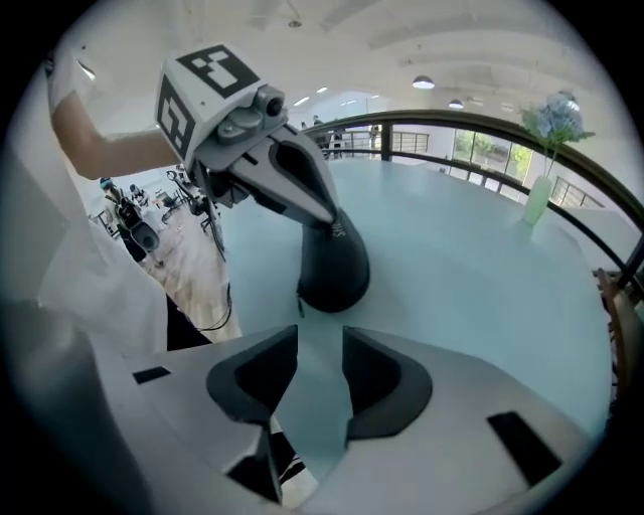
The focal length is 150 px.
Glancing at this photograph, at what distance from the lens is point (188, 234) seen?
2279 millimetres

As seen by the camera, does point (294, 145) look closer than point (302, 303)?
Yes

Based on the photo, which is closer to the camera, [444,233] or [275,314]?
[275,314]

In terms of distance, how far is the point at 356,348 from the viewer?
8.6 centimetres

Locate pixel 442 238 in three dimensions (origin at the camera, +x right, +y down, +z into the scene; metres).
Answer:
(0.192, -0.023, 0.205)

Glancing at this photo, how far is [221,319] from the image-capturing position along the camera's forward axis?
3.451 ft

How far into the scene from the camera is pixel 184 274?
4.928 ft

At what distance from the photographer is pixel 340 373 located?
0.106 m

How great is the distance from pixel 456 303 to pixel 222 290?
1.606 metres

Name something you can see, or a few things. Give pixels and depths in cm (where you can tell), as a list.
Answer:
- curved railing [473, 125]
- case [333, 269]: 13.4 cm

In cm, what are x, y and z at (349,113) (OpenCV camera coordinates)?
(83.2, -420.8, 356.2)

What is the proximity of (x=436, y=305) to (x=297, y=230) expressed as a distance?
0.812 feet

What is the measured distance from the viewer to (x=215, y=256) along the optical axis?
1.665 m

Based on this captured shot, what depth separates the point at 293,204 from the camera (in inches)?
4.86

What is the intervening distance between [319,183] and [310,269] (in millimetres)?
83

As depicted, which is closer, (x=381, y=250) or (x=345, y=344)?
(x=345, y=344)

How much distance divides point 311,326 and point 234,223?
0.354 meters

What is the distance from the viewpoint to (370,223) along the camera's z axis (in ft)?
0.870
